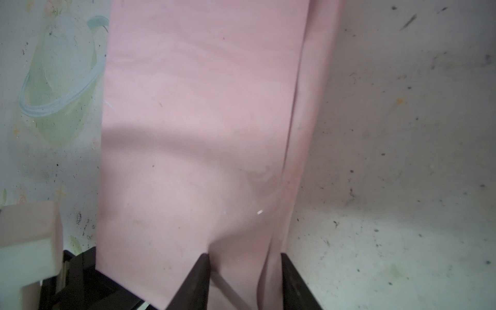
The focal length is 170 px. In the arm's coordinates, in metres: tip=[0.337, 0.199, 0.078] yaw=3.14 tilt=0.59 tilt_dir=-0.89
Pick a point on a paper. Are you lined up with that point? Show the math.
Paper: pixel (199, 168)
Going straight down, the gripper lands at: (241, 263)
Error right in the picture ~ -0.019 m
Error up in the picture ~ 0.048 m
Picture right, in the arm's axes = (cos(yaw), sin(yaw)) = (cos(3.14), sin(3.14)) = (-1.000, 0.002)
Picture up, in the arm's axes = (-sin(yaw), cos(yaw)) = (-0.002, -1.000)
Move = error right * picture right + error up * picture up = -0.019 * (-1.000, 0.002) + 0.048 * (-0.002, -1.000) = (0.019, -0.048) m
Target = tip + move = (0.337, 0.199) + (0.019, -0.048) = (0.356, 0.151) m
Length of the move = sqrt(0.019**2 + (-0.048)**2) = 0.052 m
Lined up (within 0.02 m)? 0.052 >= 0.02, so no
